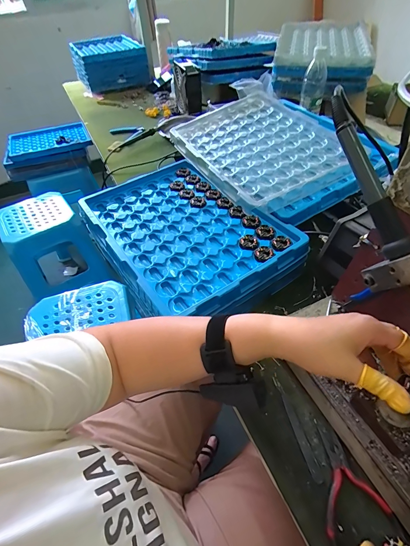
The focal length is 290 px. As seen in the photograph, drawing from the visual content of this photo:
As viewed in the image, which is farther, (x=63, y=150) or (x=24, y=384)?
(x=63, y=150)

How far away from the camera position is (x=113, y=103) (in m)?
1.14

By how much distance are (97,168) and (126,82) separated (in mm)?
1256

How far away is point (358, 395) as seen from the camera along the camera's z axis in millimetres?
291

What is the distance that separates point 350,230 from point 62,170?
1539 mm

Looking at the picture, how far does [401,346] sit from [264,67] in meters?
1.07

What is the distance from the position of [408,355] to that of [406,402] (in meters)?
0.04

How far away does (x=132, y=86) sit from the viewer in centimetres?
123.8

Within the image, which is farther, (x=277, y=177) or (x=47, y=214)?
(x=47, y=214)

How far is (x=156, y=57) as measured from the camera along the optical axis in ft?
4.58

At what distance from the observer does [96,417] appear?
0.49 metres

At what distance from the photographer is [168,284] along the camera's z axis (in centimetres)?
44.2

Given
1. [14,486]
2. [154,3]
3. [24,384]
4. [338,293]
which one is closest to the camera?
[14,486]

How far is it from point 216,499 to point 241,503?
0.05 m

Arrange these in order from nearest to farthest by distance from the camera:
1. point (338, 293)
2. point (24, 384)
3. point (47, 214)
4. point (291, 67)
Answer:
1. point (24, 384)
2. point (338, 293)
3. point (291, 67)
4. point (47, 214)

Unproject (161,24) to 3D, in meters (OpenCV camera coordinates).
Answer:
(-0.192, -1.094, 1.257)

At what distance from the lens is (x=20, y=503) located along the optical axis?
19.0 centimetres

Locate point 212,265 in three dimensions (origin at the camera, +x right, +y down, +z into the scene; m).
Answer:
(0.012, -0.012, 0.461)

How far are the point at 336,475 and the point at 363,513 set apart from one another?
0.119 feet

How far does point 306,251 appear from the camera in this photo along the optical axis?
469 mm

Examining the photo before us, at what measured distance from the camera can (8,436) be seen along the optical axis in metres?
0.21

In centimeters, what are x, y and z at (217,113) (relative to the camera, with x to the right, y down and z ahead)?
(3.0, -39.8, 71.2)

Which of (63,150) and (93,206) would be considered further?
(63,150)
